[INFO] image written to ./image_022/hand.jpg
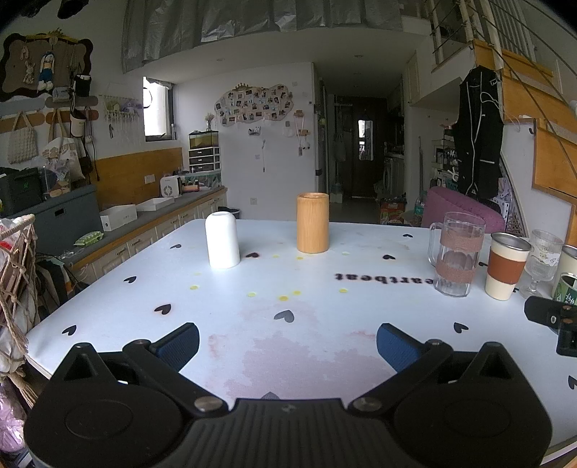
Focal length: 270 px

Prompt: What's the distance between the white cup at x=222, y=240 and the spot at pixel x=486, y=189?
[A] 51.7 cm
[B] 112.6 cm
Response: B

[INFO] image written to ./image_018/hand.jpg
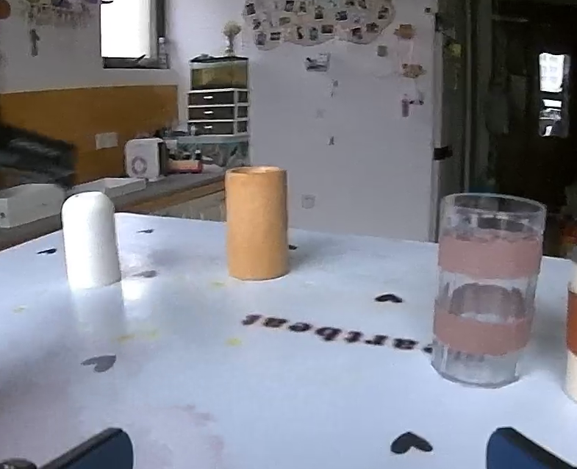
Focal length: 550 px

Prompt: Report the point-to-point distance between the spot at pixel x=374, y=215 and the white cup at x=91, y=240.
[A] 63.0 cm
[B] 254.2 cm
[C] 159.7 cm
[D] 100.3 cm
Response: B

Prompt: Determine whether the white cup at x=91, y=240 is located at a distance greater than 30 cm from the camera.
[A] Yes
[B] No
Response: A

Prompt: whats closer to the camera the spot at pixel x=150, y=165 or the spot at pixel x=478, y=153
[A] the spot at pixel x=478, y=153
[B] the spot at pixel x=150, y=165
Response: B

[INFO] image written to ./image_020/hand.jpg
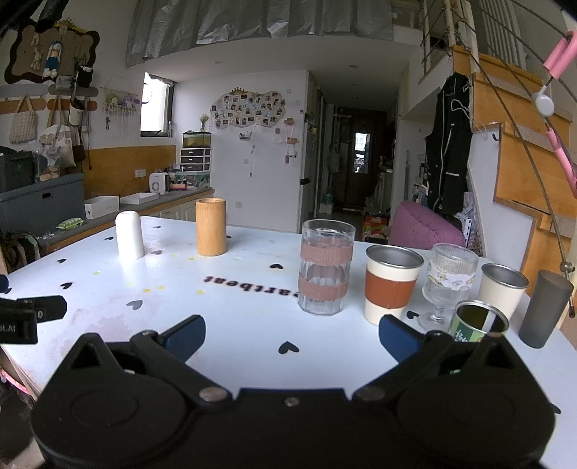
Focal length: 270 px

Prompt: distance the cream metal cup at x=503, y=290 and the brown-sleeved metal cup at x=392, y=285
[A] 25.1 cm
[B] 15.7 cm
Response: B

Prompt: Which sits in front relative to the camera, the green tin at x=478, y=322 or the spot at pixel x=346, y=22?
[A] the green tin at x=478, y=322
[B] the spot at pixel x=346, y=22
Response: A

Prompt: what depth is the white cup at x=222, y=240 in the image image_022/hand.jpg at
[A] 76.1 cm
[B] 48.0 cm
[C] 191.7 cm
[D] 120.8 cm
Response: B

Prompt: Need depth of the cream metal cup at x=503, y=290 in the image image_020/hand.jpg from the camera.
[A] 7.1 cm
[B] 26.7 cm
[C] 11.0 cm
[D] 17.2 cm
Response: B

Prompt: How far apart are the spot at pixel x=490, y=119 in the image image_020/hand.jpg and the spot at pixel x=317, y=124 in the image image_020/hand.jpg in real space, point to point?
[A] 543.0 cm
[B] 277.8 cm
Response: B

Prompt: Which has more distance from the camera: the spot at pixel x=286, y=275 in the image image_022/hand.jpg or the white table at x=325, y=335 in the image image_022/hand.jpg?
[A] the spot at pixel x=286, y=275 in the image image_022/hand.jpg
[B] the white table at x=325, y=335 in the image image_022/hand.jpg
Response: A

